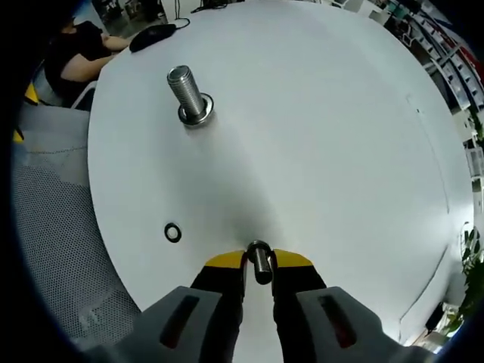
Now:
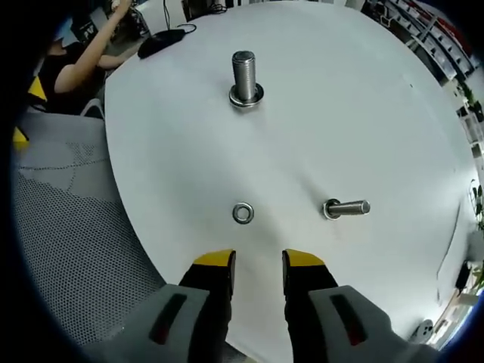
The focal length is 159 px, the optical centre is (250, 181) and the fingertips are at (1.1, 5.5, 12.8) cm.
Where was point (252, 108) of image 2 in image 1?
[202, 126]
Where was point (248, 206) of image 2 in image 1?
[177, 225]
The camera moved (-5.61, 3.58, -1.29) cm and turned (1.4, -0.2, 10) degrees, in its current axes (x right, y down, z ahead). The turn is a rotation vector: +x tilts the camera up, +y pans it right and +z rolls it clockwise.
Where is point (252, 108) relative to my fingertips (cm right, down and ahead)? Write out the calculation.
Same point in image 1: (202, 126)
Lens distortion: small
Corrected for the turn = (202, 126) rotated by (-1.4, 0.2, -10) degrees = (195, 139)
Parallax in x = 195 - 252 = -57 px
Pixels from centre = 195 - 250 = -55 px
Depth = (focal length × move right - pixels from centre × move ahead) / parallax = (159 × (-5.61) - (-55) × (-1.29)) / (-57) = (-891.99 - 70.95) / (-57) = -962.94 / (-57) = 16.9 cm
Right of the camera ≈ 0.2 cm
Down from the camera ≈ -8.3 cm
Offset = (right, down, depth) - fingertips = (0.2, -8.3, 16.9) - (1.1, 5.5, 12.8) = (-0.9, -13.8, 4.1) cm
Would the fingertips close on that exact spot? no
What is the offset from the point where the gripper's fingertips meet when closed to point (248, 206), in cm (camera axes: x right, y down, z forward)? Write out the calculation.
Same point in image 1: (177, 225)
Lens distortion: too large to triangulate
Estimated depth ≈ 14.4 cm
Right of the camera = (x - centre x) × depth / focal length = (248 - 250) × 14.4 / 159 = -0.2 cm
Down from the camera = (y - centre y) × depth / focal length = (206 - 181) × 14.4 / 159 = 2.3 cm
Offset = (right, down, depth) - fingertips = (-0.2, 2.3, 14.4) - (1.1, 5.5, 12.8) = (-1.3, -3.2, 1.6) cm
Would the fingertips close on that exact spot? no
